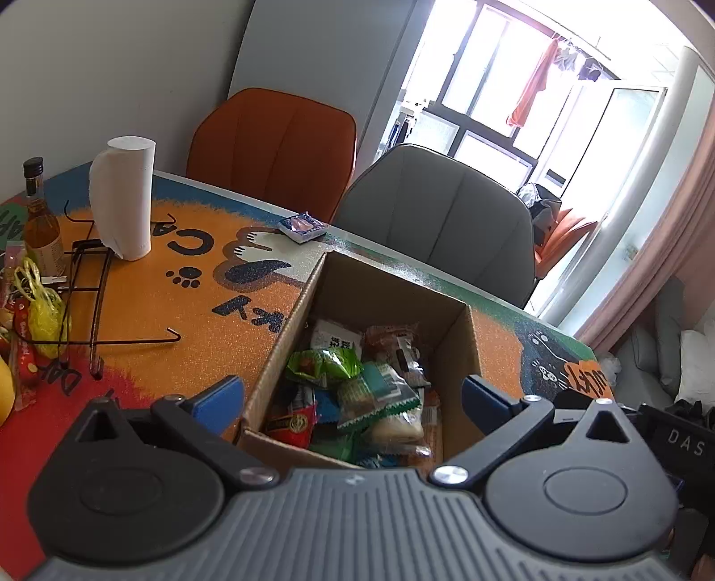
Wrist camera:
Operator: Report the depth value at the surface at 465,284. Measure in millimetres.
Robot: 593
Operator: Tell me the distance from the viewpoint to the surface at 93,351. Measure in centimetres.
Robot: 23.6
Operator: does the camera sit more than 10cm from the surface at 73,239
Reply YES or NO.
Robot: YES
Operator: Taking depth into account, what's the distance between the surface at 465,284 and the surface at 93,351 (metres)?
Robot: 0.577
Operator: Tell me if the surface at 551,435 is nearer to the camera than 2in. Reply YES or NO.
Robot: NO
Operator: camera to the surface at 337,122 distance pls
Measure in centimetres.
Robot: 81.1
